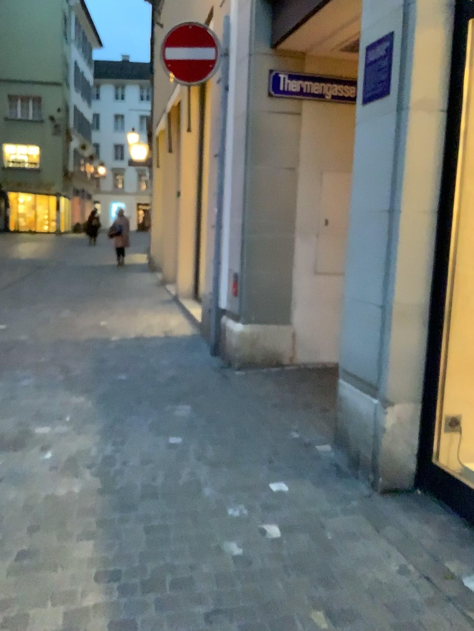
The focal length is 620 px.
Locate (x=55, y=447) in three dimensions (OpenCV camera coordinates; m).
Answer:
(-1.01, 0.73, 3.45)

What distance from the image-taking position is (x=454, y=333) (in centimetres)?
292

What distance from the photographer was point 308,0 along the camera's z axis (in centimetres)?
408

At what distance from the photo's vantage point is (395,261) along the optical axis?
2.84m

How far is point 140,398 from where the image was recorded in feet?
14.4

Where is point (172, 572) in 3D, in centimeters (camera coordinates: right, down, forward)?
(-23, 93, 227)

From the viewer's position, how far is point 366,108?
9.87ft

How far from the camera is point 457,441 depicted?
3008mm

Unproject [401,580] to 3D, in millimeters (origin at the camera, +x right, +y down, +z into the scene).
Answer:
(588, 949, 2261)

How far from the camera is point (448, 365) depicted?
2961 mm

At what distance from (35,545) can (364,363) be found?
1723mm

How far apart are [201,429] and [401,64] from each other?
229cm

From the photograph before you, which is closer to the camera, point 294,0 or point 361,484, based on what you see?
point 361,484

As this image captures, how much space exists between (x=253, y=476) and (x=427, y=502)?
830 millimetres

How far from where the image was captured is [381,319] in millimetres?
3014

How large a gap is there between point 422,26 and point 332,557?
7.33 ft

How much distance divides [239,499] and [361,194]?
1.57 metres

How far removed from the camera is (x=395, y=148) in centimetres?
284

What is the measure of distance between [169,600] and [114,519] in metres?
0.62

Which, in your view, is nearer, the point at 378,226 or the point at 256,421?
the point at 378,226
